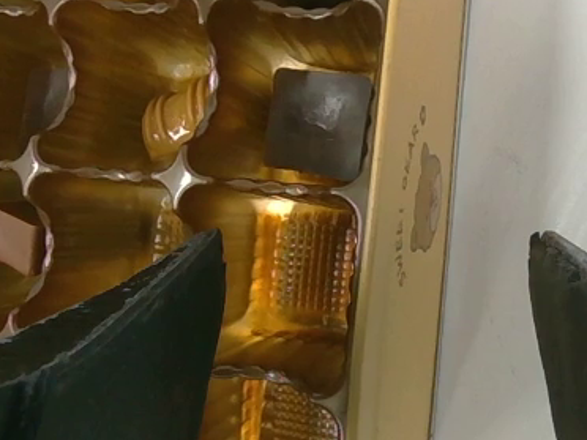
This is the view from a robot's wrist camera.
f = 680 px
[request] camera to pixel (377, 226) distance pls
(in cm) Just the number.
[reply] 13.3
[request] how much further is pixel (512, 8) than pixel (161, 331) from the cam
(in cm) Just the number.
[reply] 6.6
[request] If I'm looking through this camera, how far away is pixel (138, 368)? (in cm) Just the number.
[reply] 9.9
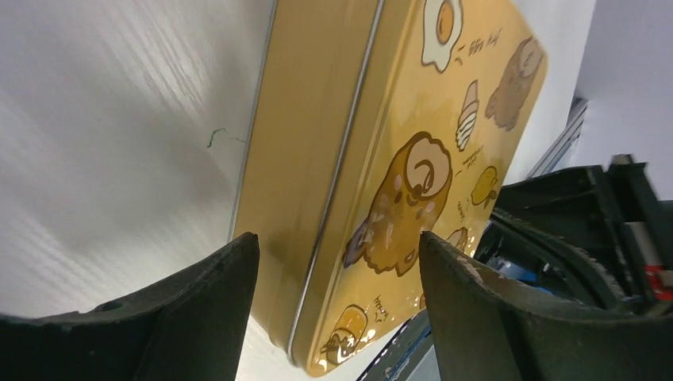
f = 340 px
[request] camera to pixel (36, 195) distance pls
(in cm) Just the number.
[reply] 11.1
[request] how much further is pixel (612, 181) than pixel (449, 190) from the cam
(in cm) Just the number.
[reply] 3.7
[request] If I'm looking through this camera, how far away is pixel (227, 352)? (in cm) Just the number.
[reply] 10.5
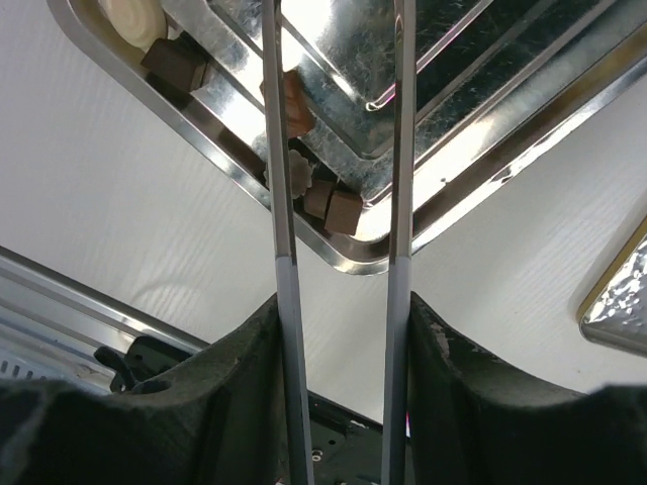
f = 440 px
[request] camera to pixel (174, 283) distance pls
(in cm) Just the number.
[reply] 32.9
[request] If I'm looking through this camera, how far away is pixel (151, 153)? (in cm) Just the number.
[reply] 28.0
